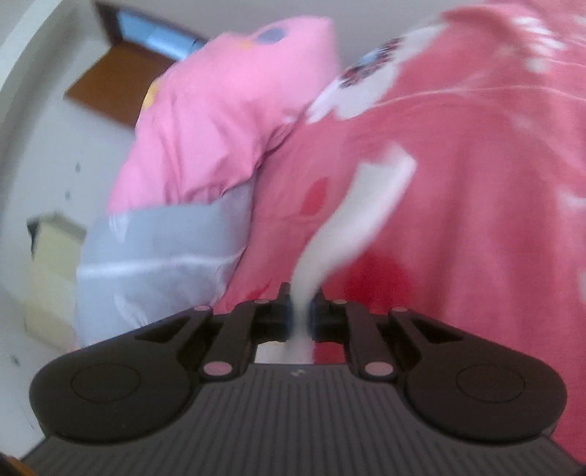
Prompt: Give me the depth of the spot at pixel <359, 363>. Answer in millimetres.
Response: Approximately 59 millimetres.

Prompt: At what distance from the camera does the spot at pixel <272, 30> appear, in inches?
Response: The spot at pixel <272, 30> sits about 12.4 inches away.

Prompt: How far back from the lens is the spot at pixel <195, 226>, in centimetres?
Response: Depth: 33.2 centimetres.

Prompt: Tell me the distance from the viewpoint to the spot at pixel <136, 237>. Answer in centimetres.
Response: I'd estimate 30.3 centimetres.

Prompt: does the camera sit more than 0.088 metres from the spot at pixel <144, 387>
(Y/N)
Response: N.

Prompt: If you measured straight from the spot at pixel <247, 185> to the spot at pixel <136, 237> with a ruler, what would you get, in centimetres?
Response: Roughly 17.0 centimetres in a straight line.

